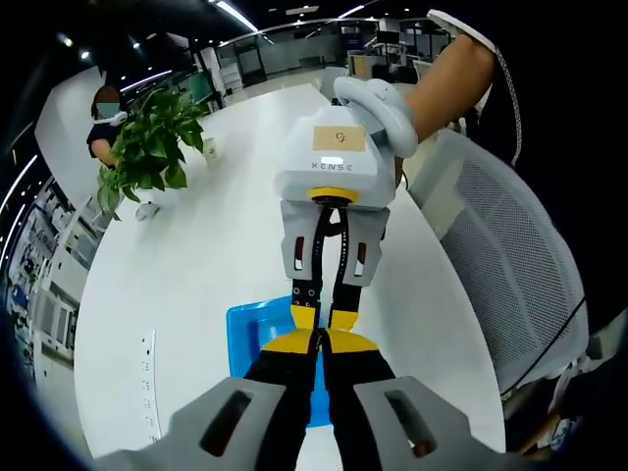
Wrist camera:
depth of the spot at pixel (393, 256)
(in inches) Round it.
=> 13
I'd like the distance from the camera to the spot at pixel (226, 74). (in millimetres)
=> 4012
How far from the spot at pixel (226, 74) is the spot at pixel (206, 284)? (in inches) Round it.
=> 249
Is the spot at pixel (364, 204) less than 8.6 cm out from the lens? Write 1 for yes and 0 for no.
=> 0
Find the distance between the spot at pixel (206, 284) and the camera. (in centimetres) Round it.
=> 34
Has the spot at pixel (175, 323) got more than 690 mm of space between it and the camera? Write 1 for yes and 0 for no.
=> 0
